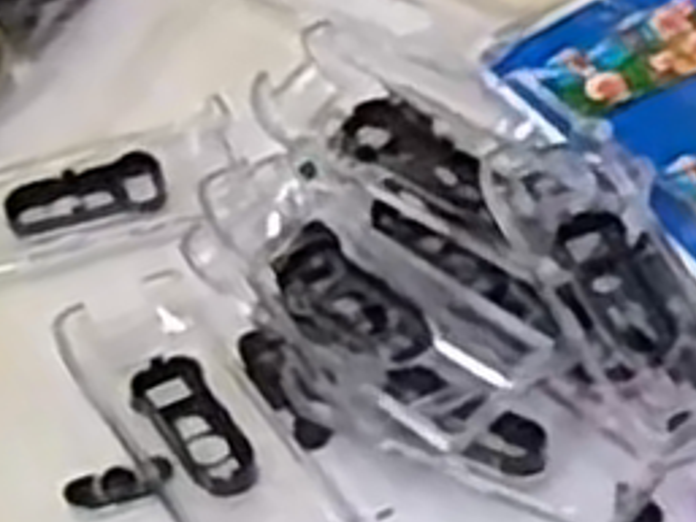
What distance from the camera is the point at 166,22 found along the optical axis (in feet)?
2.188

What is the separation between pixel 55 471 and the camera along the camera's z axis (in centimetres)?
55.0

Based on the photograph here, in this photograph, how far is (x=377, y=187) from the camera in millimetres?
565

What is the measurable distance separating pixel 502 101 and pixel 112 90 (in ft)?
0.433

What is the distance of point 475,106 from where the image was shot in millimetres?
611

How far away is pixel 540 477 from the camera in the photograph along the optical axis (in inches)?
20.53

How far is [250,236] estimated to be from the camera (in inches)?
22.27

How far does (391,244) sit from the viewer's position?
1.830ft

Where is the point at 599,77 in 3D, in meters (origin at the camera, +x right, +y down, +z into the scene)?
(0.084, -0.061, 0.630)

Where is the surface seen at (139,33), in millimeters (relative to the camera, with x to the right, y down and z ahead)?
(-72, -78, 667)

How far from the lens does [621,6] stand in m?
0.651

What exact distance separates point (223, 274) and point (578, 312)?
0.105 m

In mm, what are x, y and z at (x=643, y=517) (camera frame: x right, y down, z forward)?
(81, 70, 513)

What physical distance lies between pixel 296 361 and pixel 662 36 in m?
0.187

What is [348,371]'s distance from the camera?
540 millimetres

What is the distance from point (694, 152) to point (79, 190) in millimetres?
197
